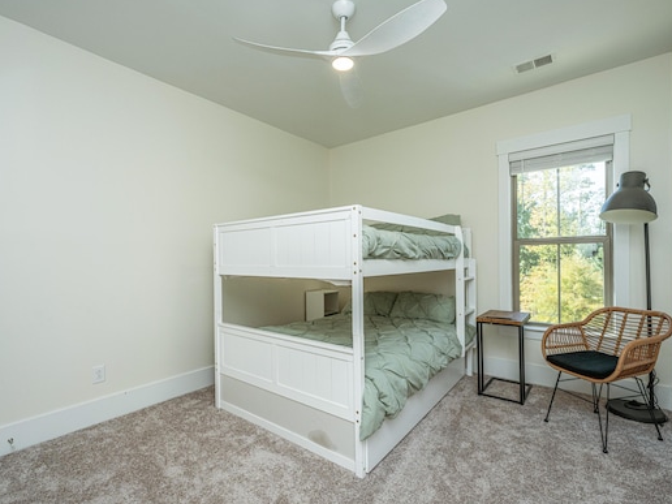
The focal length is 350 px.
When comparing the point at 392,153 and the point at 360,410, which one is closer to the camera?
the point at 360,410

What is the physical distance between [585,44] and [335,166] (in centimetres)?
266

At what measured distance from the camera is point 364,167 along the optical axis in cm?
415

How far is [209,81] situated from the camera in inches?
110

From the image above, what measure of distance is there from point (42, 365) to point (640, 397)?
4.16 m

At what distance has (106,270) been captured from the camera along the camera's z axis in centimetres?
244

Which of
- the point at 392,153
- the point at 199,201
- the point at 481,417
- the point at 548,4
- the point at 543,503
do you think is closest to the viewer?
the point at 543,503

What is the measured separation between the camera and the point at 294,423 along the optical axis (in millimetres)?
2086

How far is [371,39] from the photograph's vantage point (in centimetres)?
165

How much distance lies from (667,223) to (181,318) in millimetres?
3777

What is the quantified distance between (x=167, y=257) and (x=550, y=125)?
3.36m

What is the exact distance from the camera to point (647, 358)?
6.96 ft

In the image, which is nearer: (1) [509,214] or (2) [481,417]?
(2) [481,417]

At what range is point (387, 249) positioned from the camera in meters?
2.02

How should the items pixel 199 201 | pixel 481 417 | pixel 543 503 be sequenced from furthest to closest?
pixel 199 201
pixel 481 417
pixel 543 503

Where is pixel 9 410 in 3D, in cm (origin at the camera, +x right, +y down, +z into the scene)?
(-194, 94, 201)

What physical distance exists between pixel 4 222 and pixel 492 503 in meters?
3.02

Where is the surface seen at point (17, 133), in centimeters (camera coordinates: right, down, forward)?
(-192, -71, 209)

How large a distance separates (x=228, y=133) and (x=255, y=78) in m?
0.70

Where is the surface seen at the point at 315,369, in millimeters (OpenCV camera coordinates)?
(-118, 678, 1983)

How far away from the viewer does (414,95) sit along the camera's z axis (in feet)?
10.0

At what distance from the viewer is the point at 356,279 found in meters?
1.78

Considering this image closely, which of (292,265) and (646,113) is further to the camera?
(646,113)
